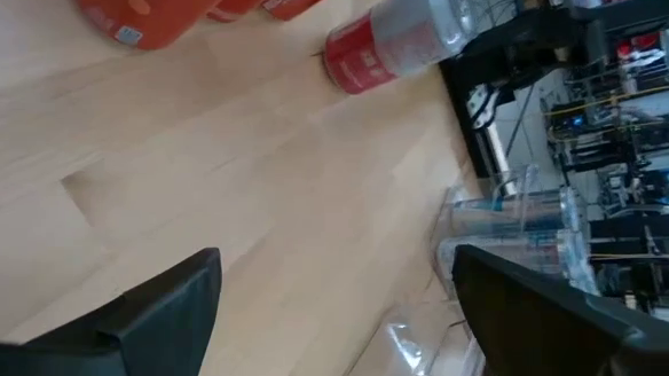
The can at (410,32): left or right of the hand? right
I'm the arm. In my wrist camera, how far is the can at (410,32) above or below where I'm pointing? Roughly is fine. up 8 centimetres
